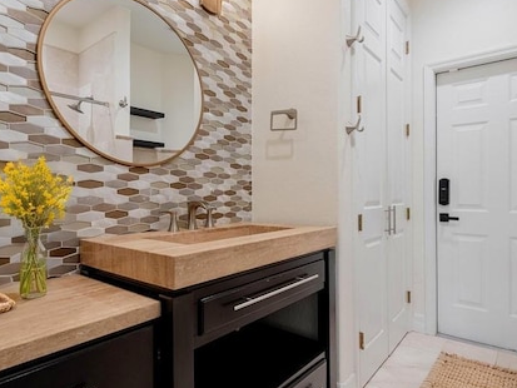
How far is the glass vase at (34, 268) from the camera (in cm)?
98.1
